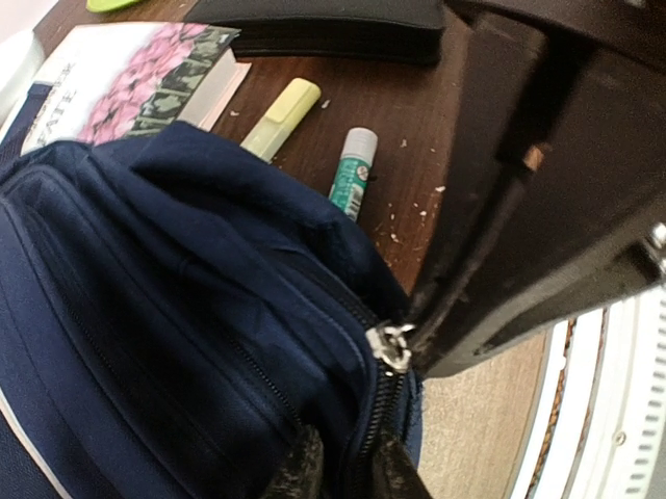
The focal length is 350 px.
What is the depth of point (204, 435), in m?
0.09
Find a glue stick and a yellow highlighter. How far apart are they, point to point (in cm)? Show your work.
Glue stick: at (352, 172), depth ~ 20.2 cm
Yellow highlighter: at (279, 117), depth ~ 21.6 cm
Gap across the image ~ 6.3 cm
Depth gap = 21.6 - 20.2 = 1.4 cm
Total distance = sqrt(gap across the image**2 + depth gap**2) = sqrt(6.3**2 + 1.4**2) = 6.5 cm
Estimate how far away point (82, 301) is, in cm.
9.9
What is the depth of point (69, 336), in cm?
9.0
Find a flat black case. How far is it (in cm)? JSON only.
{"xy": [333, 21], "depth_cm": 22.0}
